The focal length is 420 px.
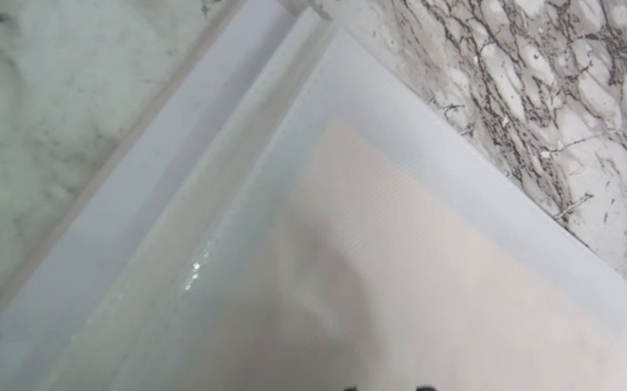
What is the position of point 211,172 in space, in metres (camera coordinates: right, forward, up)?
(-0.024, 0.109, 0.006)

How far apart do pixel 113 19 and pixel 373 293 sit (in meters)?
0.092

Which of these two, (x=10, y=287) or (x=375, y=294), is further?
(x=375, y=294)

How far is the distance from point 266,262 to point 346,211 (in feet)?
0.081

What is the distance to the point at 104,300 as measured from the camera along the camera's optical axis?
102 millimetres

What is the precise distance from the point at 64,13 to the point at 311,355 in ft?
0.314

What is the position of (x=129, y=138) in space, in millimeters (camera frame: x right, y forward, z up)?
(-42, 107, 13)

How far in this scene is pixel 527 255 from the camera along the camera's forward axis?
5.34 inches

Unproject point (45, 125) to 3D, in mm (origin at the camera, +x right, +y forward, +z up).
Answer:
(-57, 102, 15)

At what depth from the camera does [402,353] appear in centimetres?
12.0

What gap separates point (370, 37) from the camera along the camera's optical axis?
0.132 m

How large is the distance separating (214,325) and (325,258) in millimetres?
30

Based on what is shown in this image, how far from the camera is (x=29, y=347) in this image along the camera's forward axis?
0.098 meters

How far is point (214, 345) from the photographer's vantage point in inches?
4.10

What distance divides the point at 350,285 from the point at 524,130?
3.72 inches

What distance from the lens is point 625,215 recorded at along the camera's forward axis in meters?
0.172

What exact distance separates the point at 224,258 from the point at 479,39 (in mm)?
117

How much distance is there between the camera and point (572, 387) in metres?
0.141

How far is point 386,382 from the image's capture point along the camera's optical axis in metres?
0.118

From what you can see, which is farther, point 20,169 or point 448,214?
point 448,214
